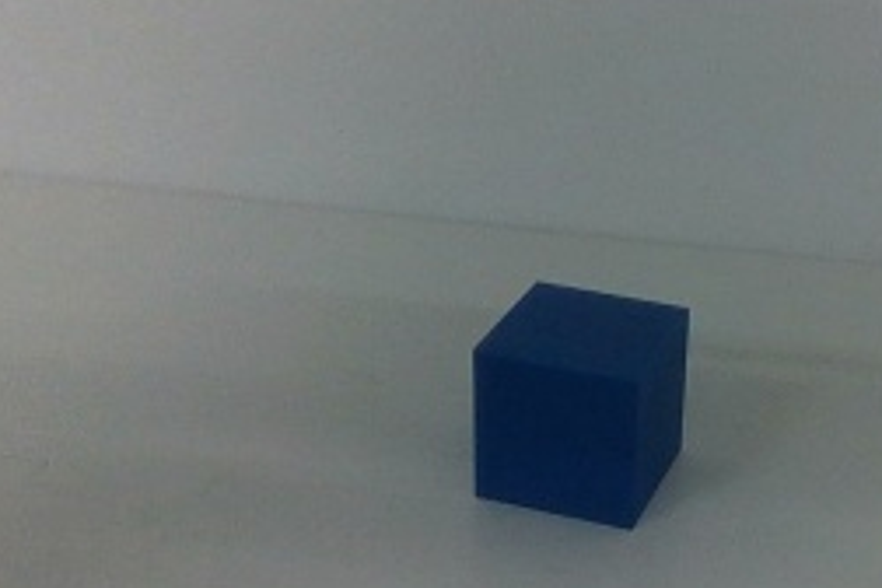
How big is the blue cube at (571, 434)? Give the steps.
True size: about 6.9 cm
Endpoints: (558, 515), (595, 290)
Apparent size = sqrt((595 - 558)^2 + (515 - 290)^2) = 228 px
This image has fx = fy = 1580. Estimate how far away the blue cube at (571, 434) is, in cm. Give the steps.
Distance from the camera = focal length * true size / apparent size = 1580 * 6.9 / 228 = 47.8 cm
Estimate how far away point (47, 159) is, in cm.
68.1
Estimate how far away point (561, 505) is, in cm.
46.5
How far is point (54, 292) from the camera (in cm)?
59.0
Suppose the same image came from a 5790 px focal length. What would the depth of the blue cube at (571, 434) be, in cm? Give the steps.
Distance from the camera = focal length * true size / apparent size = 5790 * 6.9 / 228 = 175.2 cm
